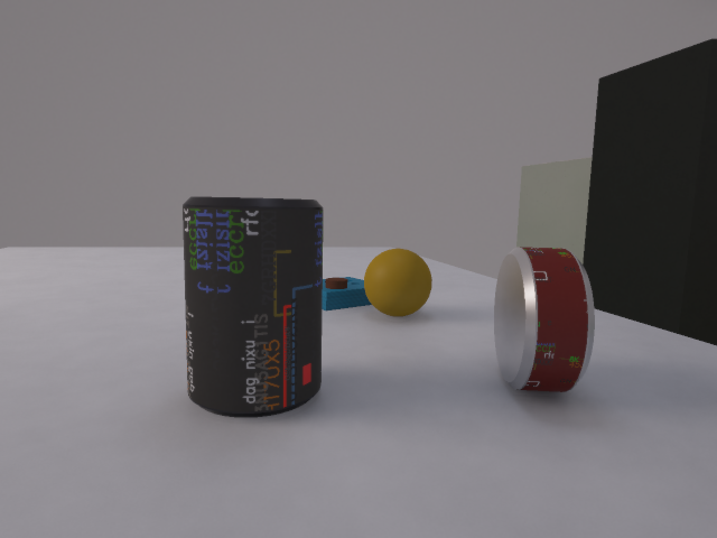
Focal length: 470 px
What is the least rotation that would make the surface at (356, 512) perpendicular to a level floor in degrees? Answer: 90
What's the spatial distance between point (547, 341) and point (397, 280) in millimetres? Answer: 198
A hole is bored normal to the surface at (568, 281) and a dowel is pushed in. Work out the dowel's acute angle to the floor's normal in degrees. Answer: 49
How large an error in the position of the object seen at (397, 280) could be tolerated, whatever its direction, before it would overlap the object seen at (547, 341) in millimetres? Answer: 114
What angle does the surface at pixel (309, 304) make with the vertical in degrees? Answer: 0
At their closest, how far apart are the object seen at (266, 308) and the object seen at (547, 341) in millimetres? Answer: 109
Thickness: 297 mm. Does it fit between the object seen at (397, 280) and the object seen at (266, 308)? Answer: no
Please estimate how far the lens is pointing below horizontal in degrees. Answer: 8
